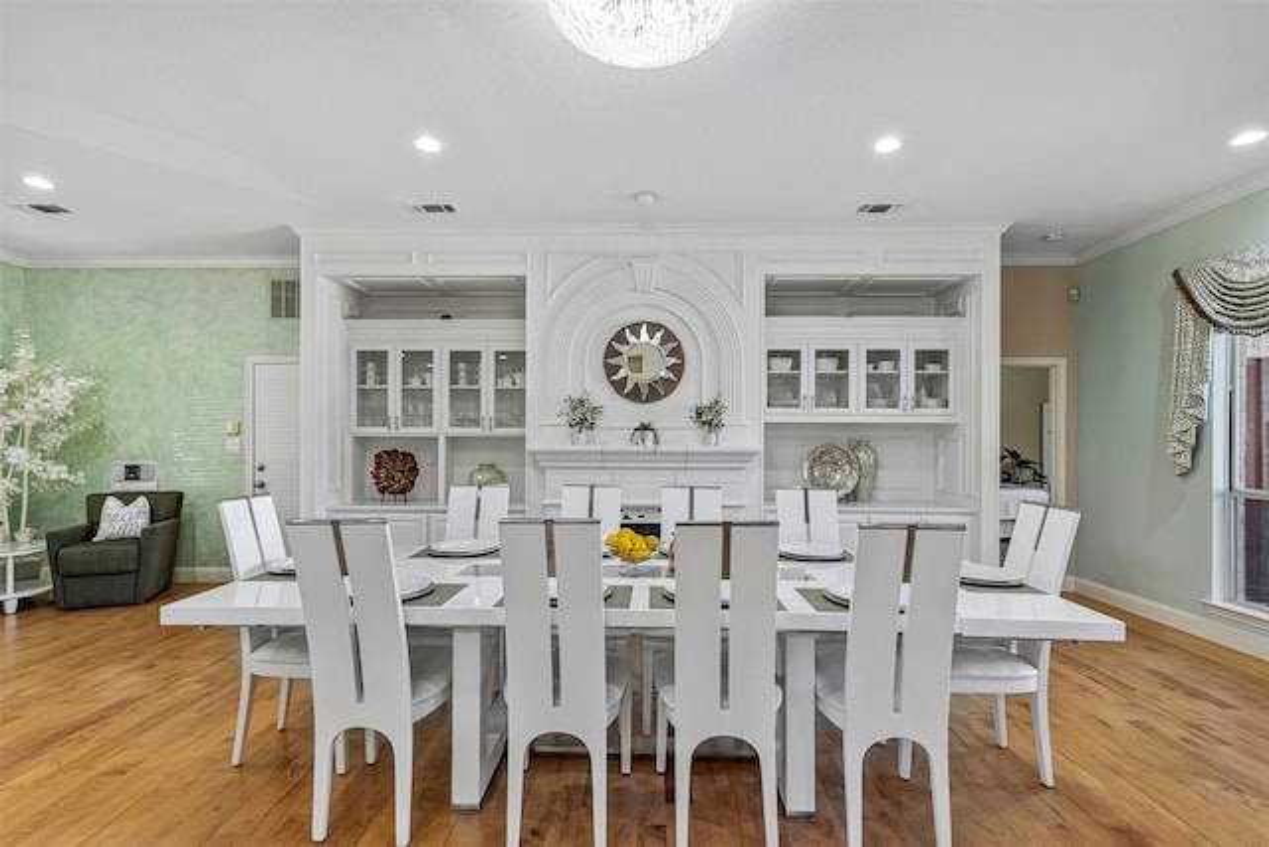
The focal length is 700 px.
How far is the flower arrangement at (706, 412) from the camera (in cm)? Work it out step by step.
Endpoints: (716, 396), (715, 433)
Real size ≈ 25.8 cm
Size in pixels = √((716 - 715)² + (433 - 396)²) = 37 px
Distance = focal length · real size / size in pixels = 700 · 25.8 / 37 = 488.1 cm
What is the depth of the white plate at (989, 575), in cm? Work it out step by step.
Endpoints: (960, 571), (1024, 580)
Real size ≈ 23.9 cm
Size in pixels = √((1024 - 960)² + (580 - 571)²) = 65 px
Distance = focal length · real size / size in pixels = 700 · 23.9 / 65 = 257.4 cm
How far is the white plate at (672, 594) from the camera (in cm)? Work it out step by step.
Endpoints: (662, 593), (730, 594)
Real size ≈ 22.6 cm
Size in pixels = √((730 - 662)² + (594 - 593)²) = 68 px
Distance = focal length · real size / size in pixels = 700 · 22.6 / 68 = 232.6 cm
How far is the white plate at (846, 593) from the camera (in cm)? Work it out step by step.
Endpoints: (824, 597), (909, 597)
Real size ≈ 27.8 cm
Size in pixels = 909 - 824 = 85 px
Distance = focal length · real size / size in pixels = 700 · 27.8 / 85 = 228.9 cm
